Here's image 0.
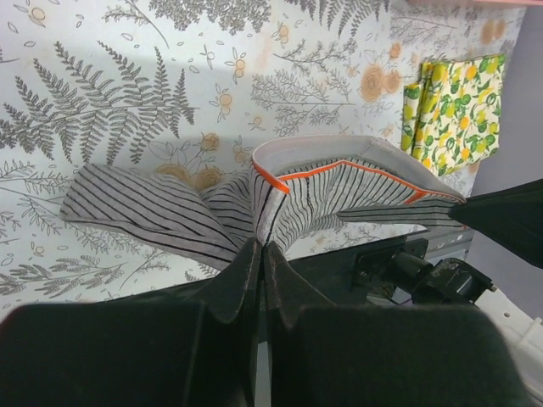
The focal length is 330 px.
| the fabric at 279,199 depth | 16 centimetres |
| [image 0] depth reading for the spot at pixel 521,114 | 64 centimetres |
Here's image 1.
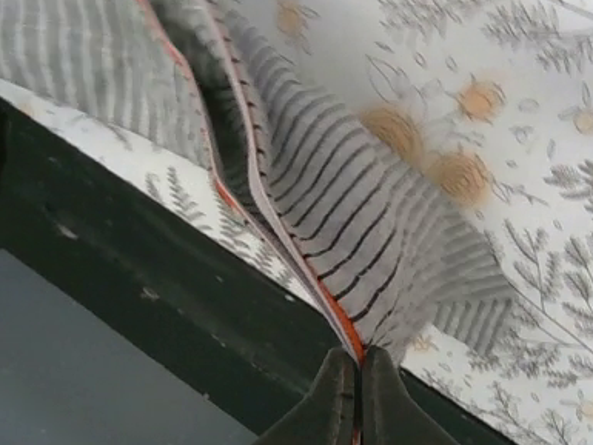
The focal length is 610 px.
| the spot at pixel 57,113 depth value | 42 centimetres |
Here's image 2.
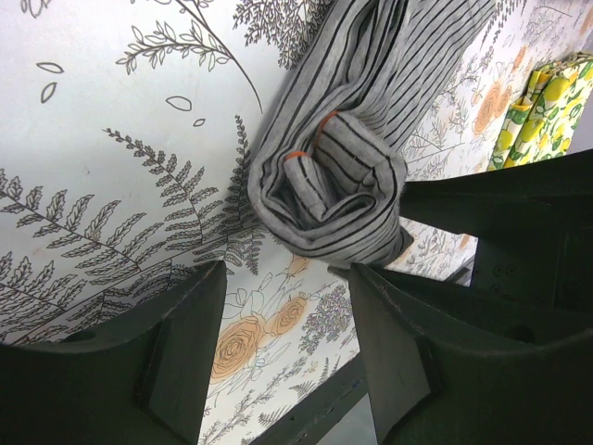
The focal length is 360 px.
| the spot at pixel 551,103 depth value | 36 centimetres |
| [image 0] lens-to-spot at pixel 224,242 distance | 22 centimetres |
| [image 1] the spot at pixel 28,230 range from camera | 47 centimetres |
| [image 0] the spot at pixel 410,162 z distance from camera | 26 centimetres |
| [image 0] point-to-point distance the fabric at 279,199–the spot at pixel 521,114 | 71 centimetres |
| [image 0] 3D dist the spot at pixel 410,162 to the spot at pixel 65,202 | 28 centimetres |
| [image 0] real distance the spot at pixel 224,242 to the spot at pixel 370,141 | 13 centimetres |
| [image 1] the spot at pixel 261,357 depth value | 40 centimetres |
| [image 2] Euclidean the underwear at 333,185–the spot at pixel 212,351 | 8 centimetres |
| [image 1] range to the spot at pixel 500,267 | 29 centimetres |
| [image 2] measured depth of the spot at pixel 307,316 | 24 centimetres |
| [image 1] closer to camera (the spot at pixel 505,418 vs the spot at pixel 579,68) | The spot at pixel 579,68 |
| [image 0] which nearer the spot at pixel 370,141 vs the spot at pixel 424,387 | The spot at pixel 424,387 |
